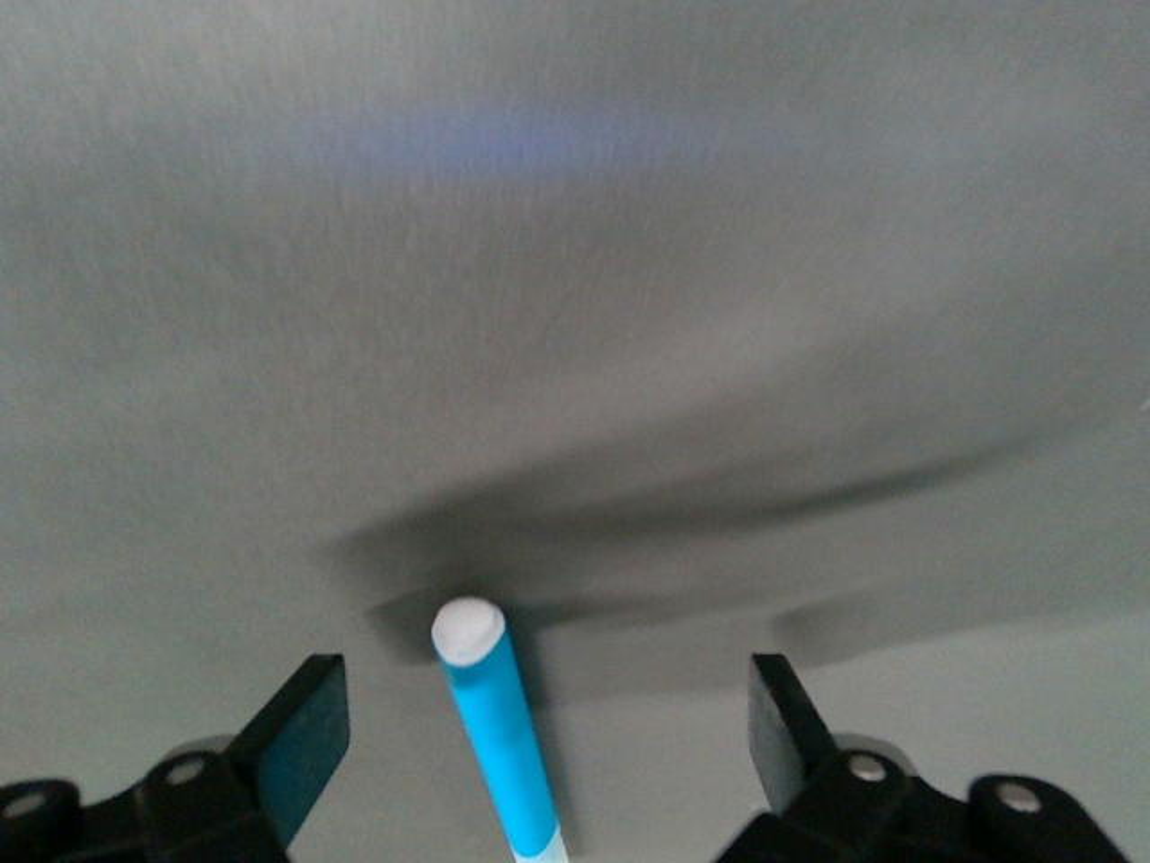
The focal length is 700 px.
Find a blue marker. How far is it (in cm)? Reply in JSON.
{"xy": [498, 747], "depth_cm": 15.0}
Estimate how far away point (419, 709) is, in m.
0.17
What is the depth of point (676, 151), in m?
0.09
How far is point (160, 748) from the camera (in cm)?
17.6
